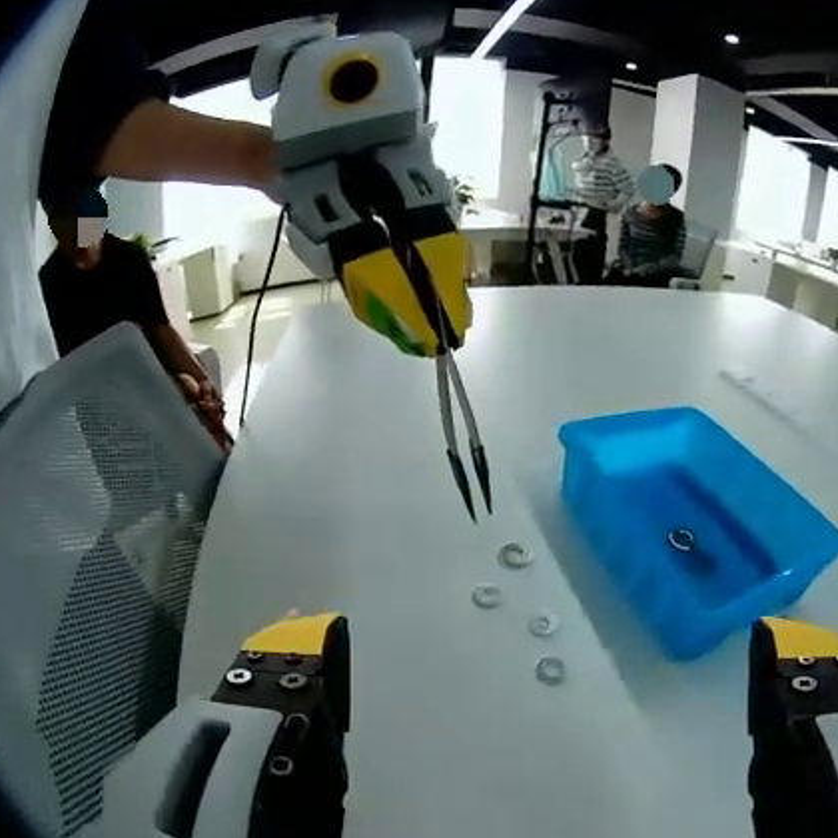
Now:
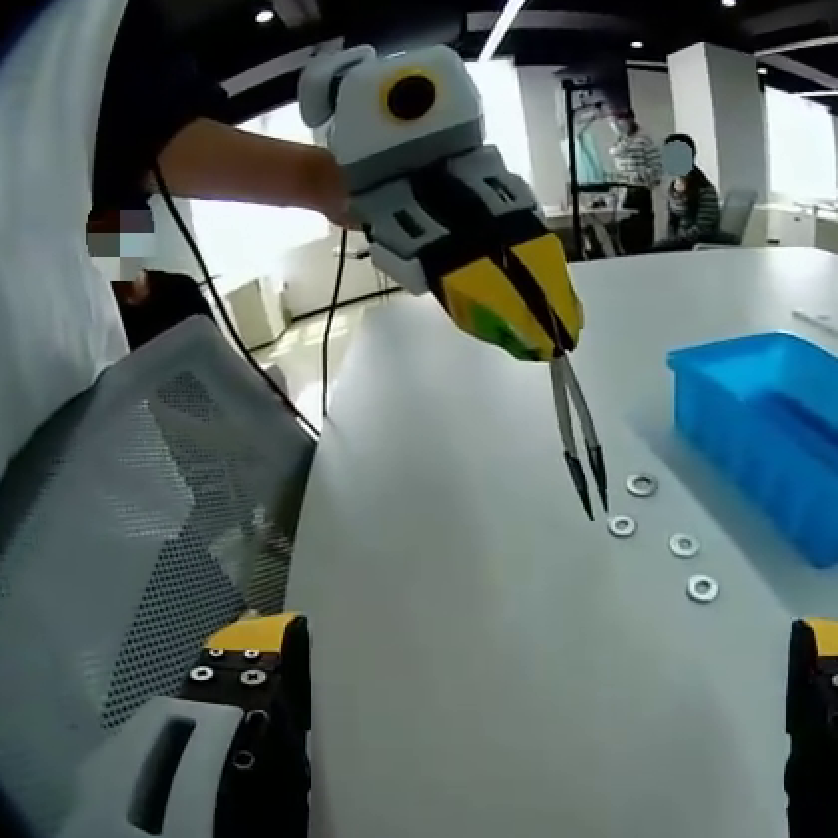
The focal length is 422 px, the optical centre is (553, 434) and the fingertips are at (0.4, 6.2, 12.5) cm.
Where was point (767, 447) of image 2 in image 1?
[639, 541]
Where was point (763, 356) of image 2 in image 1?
[665, 430]
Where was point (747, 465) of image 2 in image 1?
[619, 553]
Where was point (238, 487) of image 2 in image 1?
[154, 499]
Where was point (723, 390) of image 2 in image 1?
[606, 475]
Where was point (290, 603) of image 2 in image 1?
[190, 619]
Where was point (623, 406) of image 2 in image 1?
[517, 465]
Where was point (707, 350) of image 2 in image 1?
[605, 422]
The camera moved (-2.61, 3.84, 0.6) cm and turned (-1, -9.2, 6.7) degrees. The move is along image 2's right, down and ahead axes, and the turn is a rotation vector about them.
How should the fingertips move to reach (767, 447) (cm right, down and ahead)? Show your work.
Same point in image 1: (639, 541)
Lens distortion: noticeable, but triangulation still works here
Without the rotation = (639, 541) rotated by (1, 9.2, -6.7) degrees = (724, 523)
Parallax in y = 523 − 447 = 76 px
Pixels from centre = 523 − 434 = 89 px
Depth = (focal length × move down − pixels from centre × move ahead) / parallax = (422 × 3.84 − 89 × 0.6) / 76 = (1620.48 − 53.4) / 76 = 1567.08 / 76 = 20.6 cm
Right of the camera ≈ 11.4 cm
Down from the camera ≈ 0.7 cm
Offset = (right, down, depth) − fingertips = (11.4, 0.7, 20.6) − (0.4, 6.2, 12.5) = (11.0, -5.5, 8.1) cm
Would the fingertips close on that exact spot? no
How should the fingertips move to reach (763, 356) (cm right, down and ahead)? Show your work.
Same point in image 1: (665, 430)
Lens distortion: too large to triangulate
Depth ≈ 29.4 cm
Right of the camera ≈ 16.2 cm
Down from the camera ≈ -6.0 cm
Offset = (right, down, depth) − fingertips = (16.2, -6.0, 29.4) − (0.4, 6.2, 12.5) = (15.8, -12.2, 16.9) cm
Would the fingertips close on that exact spot? no
